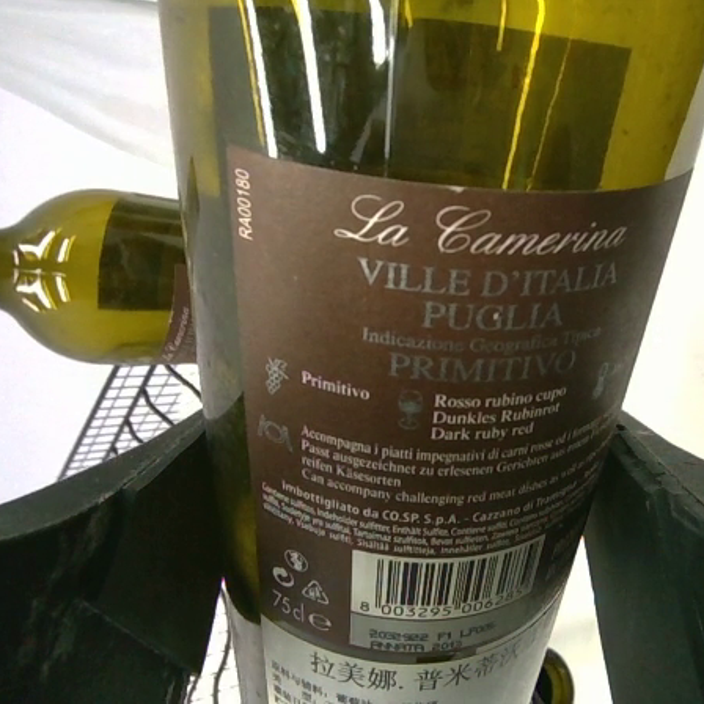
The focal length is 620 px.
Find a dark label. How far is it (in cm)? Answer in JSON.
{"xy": [440, 335], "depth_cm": 7.1}
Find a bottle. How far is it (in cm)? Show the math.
Location: (87, 272)
Edge pixels: (65, 195), (65, 354)
Apparent size = 354 − 195 = 159 px
True size ≈ 6.3 cm
Depth = focal length × true size ÷ apparent size = 620 × 6.3 ÷ 159 = 24.6 cm
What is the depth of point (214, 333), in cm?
8.5
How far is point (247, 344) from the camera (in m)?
0.079
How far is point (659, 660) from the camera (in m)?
0.094
